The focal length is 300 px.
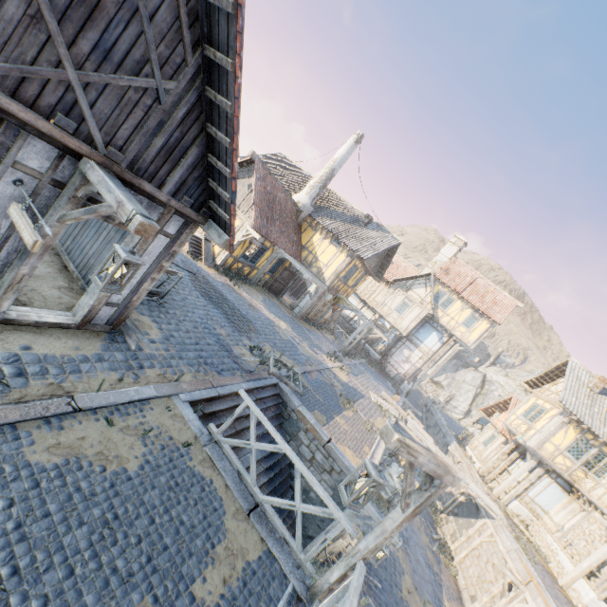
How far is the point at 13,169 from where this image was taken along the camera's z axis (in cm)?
358

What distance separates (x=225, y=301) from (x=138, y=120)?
9.49 m

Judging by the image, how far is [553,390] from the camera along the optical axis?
20141mm

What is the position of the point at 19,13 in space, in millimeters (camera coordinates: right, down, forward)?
(-2528, -2579, 2701)

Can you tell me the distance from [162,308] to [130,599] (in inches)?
259

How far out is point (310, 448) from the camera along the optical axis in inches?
378

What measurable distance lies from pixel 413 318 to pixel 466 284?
5.66 metres

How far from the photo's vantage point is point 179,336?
8094mm

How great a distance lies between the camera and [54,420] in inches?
161

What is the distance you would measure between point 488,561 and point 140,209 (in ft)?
66.9

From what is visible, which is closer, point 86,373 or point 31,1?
point 31,1

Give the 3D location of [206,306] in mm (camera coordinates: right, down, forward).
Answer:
(-3531, 121, 11023)

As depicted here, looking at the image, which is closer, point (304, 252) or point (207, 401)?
point (207, 401)

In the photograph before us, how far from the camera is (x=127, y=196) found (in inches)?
142

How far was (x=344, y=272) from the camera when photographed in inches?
827

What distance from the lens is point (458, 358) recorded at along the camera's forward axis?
61.6 m

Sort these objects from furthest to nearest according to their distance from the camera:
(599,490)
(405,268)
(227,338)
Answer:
(405,268)
(599,490)
(227,338)

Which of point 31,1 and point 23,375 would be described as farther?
point 23,375

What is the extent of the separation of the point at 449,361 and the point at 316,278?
172ft

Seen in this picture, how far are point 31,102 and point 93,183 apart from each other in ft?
2.84

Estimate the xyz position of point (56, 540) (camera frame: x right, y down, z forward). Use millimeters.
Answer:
(-2561, 2453, 3146)

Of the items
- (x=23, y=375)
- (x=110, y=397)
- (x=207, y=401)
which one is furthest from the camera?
(x=207, y=401)

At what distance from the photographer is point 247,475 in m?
5.48
